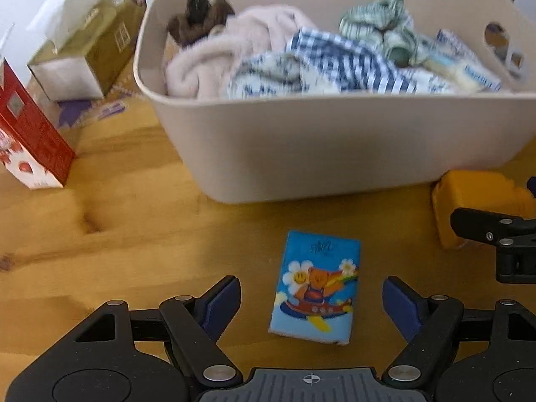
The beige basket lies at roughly 151 millimetres from the camera.
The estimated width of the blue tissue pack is 48 millimetres.
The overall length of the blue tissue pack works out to 67 millimetres.
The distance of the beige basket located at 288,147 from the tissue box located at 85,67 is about 246 millimetres.
